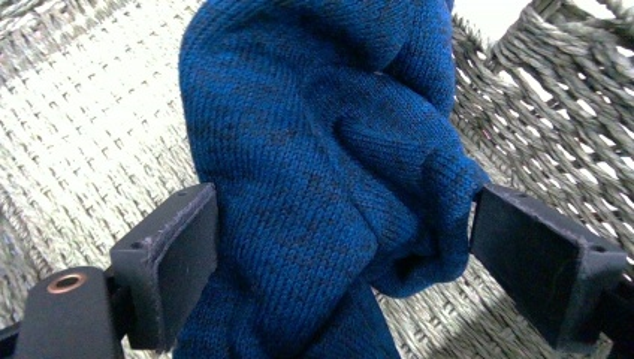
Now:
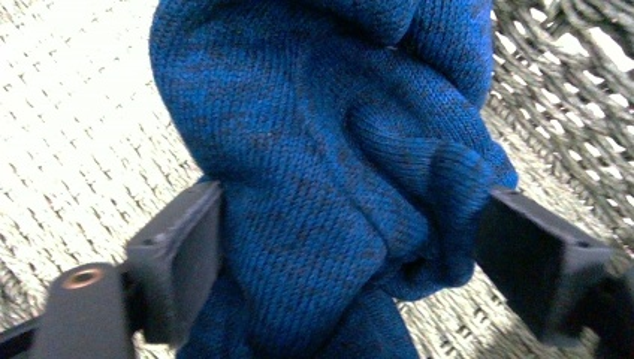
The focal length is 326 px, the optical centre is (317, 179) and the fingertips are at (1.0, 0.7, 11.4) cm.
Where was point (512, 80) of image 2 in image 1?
[471, 106]
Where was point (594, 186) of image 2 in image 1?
[544, 196]
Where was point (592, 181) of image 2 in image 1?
[542, 192]
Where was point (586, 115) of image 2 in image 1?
[528, 136]
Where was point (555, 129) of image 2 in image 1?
[509, 147]
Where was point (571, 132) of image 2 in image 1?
[520, 149]
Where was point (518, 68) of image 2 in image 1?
[474, 96]
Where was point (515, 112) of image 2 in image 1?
[478, 133]
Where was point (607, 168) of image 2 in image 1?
[550, 179]
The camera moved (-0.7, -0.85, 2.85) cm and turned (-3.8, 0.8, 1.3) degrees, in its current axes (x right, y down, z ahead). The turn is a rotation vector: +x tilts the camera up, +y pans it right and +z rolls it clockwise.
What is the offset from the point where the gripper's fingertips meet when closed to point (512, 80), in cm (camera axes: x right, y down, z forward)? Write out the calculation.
Same point in image 1: (471, 106)
Lens distortion: small
With the camera's turn undone = (471, 106) rotated by (3.8, -0.8, -1.3) degrees = (466, 80)
Shift in x = 466 - 512 = -46 px
Pixels from centre = 466 - 317 = 149 px
Depth = (focal length · move right - pixels from centre · move ahead) / shift = (326 · (-0.7) - 149 · 2.85) / (-46) = (-228.2 - 424.65) / (-46) = -652.85 / (-46) = 14.2 cm
Right of the camera = (x - centre x) · depth / focal length = (512 - 317) · 14.2 / 326 = 8.5 cm
Down from the camera = (y - centre y) · depth / focal length = (80 - 179) · 14.2 / 326 = -4.3 cm
Offset = (right, down, depth) - fingertips = (8.5, -4.3, 14.2) - (1.0, 0.7, 11.4) = (7.5, -5.0, 2.8) cm
Would the fingertips close on that exact spot? no
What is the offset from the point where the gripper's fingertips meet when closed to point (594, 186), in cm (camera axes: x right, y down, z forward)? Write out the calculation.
Same point in image 1: (544, 196)
Lens distortion: small
With the camera's turn undone = (544, 196) rotated by (3.8, -0.8, -1.3) degrees = (537, 169)
Shift in x = 537 - 594 = -57 px
Pixels from centre = 537 - 317 = 220 px
Depth = (focal length · move right - pixels from centre · move ahead) / shift = (326 · (-0.7) - 220 · 2.85) / (-57) = (-228.2 - 627) / (-57) = -855.2 / (-57) = 15.0 cm
Right of the camera ≈ 12.9 cm
Down from the camera ≈ 0.3 cm
Offset = (right, down, depth) - fingertips = (12.9, 0.3, 15.0) - (1.0, 0.7, 11.4) = (11.9, -0.4, 3.6) cm
Would the fingertips close on that exact spot? no
